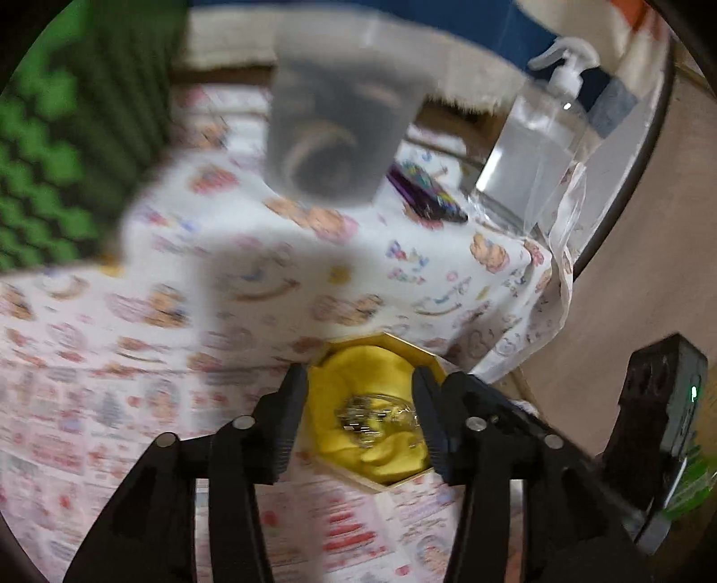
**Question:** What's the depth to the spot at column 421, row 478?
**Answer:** 18.0 cm.

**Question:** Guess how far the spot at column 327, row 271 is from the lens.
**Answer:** 15.3 cm.

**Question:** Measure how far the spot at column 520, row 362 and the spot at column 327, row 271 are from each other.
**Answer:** 31.0 cm.

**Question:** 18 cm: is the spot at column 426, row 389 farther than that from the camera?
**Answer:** No.

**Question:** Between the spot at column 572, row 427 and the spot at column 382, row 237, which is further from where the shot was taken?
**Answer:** The spot at column 572, row 427.

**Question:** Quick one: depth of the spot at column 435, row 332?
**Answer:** 24.4 cm.

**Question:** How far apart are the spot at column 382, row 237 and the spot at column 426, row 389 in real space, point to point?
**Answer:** 8.4 cm.

